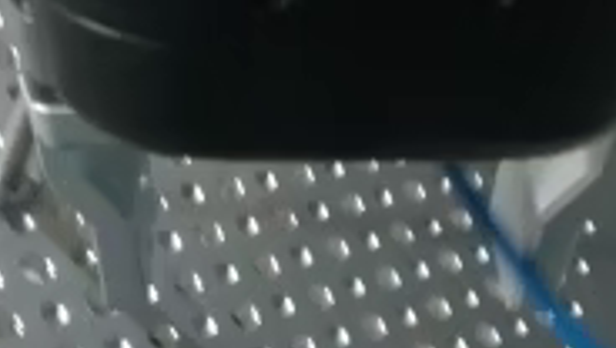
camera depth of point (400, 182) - 36.0 cm
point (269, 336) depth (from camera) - 30.3 cm
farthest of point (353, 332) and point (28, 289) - point (353, 332)
